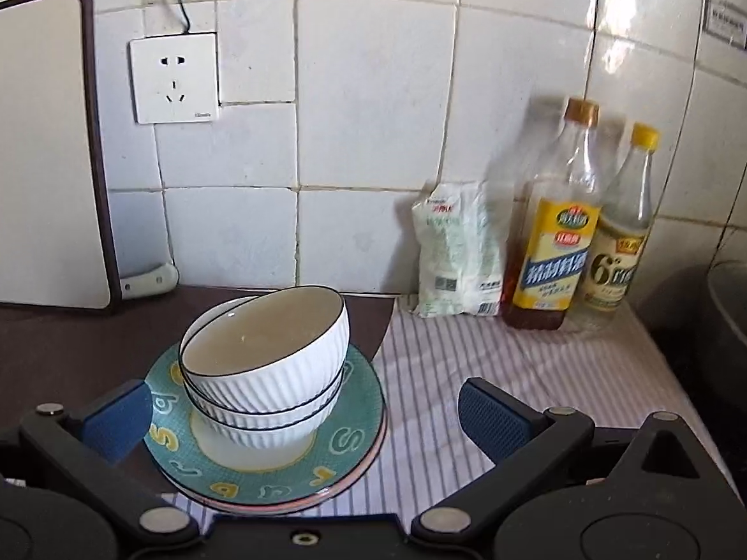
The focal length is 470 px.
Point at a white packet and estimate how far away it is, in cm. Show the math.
Location: (459, 228)
Edge pixels: (461, 184), (463, 313)
Apparent size = √((463 − 461)² + (313 − 184)²) = 129 px
True size ≈ 14.2 cm
Depth = focal length × true size ÷ apparent size = 470 × 14.2 ÷ 129 = 51.7 cm
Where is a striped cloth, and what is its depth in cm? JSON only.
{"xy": [612, 374], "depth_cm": 43.9}
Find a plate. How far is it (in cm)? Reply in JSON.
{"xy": [293, 478], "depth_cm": 32.9}
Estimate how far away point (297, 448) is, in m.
0.354
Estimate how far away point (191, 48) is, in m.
0.416
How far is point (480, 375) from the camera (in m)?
0.451
